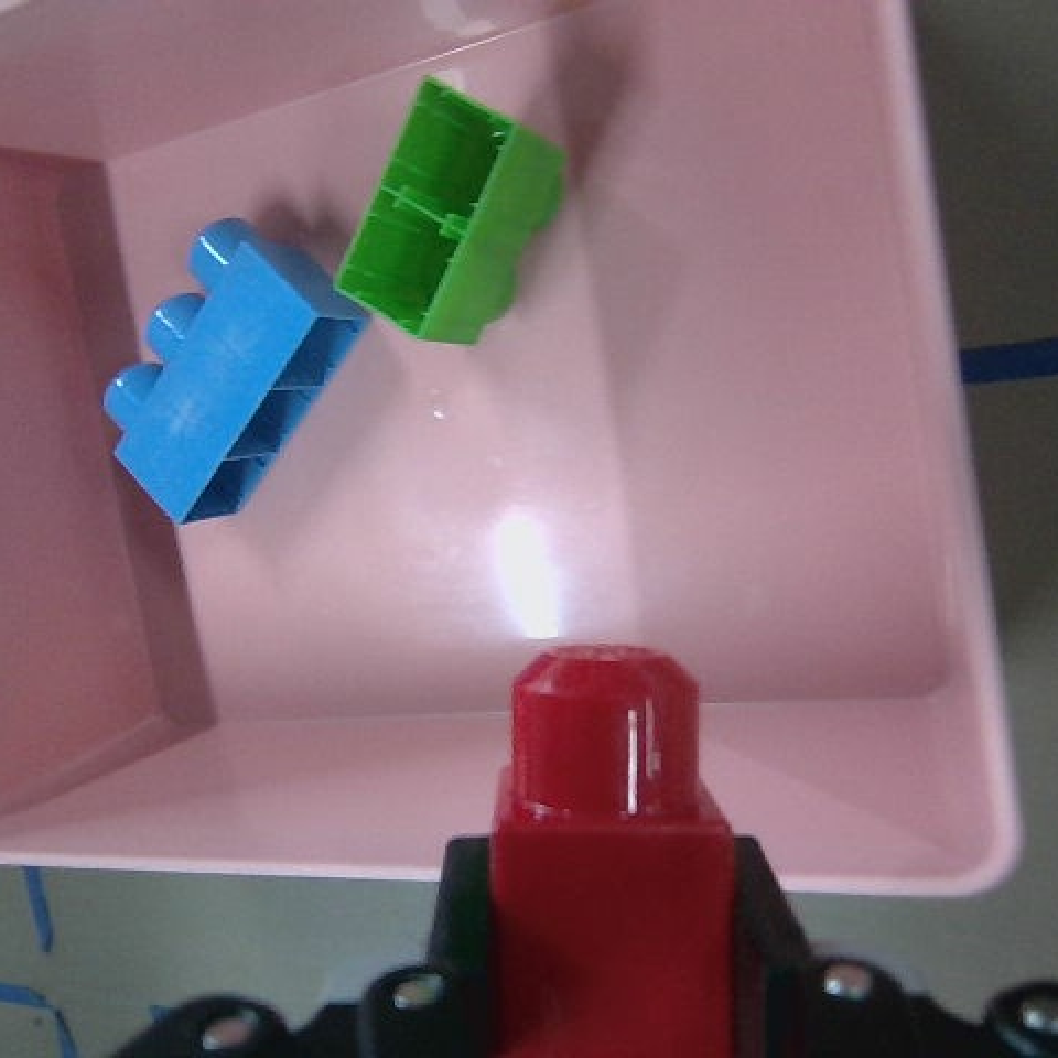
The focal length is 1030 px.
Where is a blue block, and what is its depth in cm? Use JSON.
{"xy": [250, 351], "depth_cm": 33.6}
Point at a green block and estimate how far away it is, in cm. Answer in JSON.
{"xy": [470, 181], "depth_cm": 29.8}
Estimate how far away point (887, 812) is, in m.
0.25
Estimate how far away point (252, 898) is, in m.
0.42
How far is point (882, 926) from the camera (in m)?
0.33
